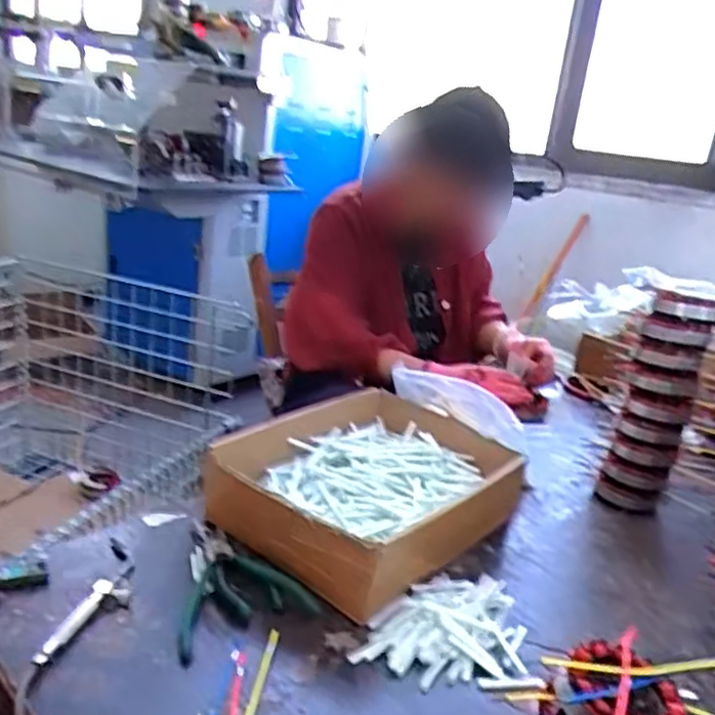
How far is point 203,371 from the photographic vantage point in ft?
5.104

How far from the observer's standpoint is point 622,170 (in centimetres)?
200.4

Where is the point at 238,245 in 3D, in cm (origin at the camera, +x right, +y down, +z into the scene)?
(-41.9, -39.4, 246.1)

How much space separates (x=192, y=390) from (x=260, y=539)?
0.897 metres

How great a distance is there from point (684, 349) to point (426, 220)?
483 mm

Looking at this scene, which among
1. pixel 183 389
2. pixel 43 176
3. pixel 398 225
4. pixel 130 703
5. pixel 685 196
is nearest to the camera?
pixel 130 703

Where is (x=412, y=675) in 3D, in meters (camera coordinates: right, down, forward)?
(0.047, 0.275, 0.605)

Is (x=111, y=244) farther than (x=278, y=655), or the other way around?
(x=111, y=244)

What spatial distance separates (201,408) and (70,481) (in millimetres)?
392

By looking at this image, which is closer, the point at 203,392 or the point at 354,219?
the point at 354,219

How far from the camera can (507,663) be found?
0.635 meters

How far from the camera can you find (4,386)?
1.714m

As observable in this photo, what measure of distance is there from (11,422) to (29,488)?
0.196m

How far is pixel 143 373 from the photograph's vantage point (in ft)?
5.294

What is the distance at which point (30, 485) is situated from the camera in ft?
5.440

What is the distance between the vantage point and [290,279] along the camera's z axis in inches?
63.74

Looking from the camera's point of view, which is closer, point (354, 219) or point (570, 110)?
point (354, 219)

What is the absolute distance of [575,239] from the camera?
2079 mm

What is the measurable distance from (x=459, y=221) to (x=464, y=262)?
98 millimetres

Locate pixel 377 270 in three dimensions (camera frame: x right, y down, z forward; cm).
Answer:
(3.8, -16.3, 132.1)

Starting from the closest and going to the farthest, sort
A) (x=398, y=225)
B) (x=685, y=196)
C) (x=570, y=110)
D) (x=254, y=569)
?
(x=254, y=569)
(x=398, y=225)
(x=570, y=110)
(x=685, y=196)

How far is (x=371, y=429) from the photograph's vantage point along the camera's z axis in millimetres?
929

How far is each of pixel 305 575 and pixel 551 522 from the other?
366 mm
